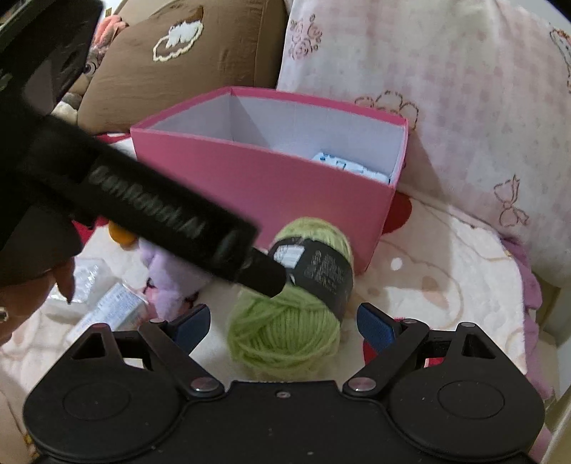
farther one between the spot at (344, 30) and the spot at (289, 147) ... the spot at (289, 147)
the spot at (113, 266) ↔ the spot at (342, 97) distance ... 37.0 cm
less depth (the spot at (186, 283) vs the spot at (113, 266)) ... the spot at (186, 283)
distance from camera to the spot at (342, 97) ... 33.3 cm
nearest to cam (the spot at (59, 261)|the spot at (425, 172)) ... the spot at (59, 261)
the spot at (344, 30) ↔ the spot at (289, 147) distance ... 21.1 cm
